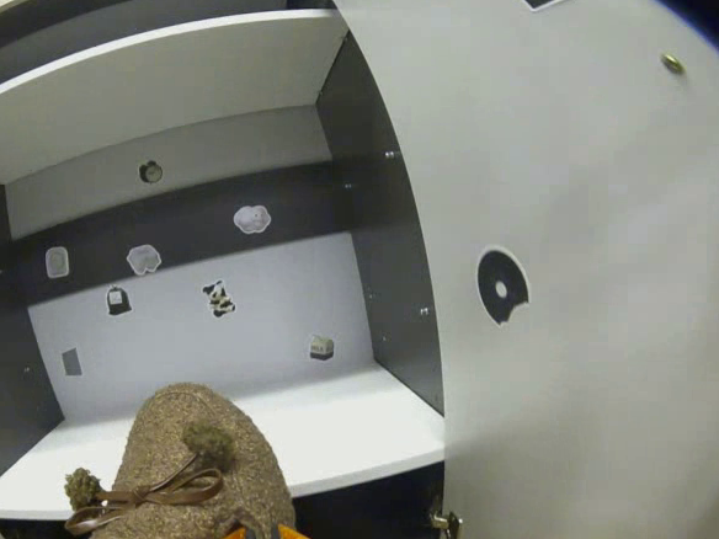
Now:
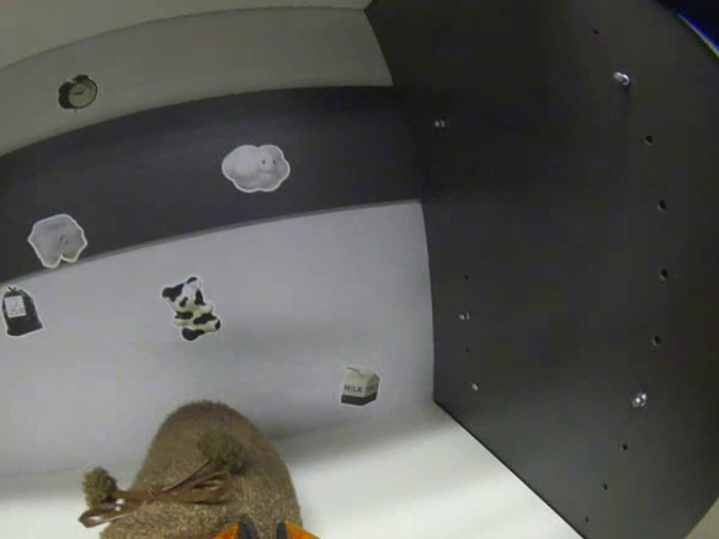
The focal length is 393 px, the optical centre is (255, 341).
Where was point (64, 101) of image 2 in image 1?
[143, 177]
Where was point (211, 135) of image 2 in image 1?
[227, 200]
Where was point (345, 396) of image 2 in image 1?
[312, 354]
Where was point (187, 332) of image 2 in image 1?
[216, 312]
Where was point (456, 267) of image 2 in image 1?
[369, 268]
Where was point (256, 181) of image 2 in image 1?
[252, 226]
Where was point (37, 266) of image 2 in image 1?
[131, 274]
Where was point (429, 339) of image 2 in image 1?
[367, 317]
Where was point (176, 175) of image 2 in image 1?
[209, 223]
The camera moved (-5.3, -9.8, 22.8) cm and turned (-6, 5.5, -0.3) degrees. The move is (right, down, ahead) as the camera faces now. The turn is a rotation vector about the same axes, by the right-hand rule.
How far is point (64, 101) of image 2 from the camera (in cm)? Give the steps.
Same point in image 1: (143, 177)
Lens distortion: too large to triangulate
Depth by eye: about 23.8 cm
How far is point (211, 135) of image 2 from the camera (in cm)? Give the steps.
Same point in image 1: (227, 200)
Lens distortion: too large to triangulate
Depth by eye: about 26.6 cm
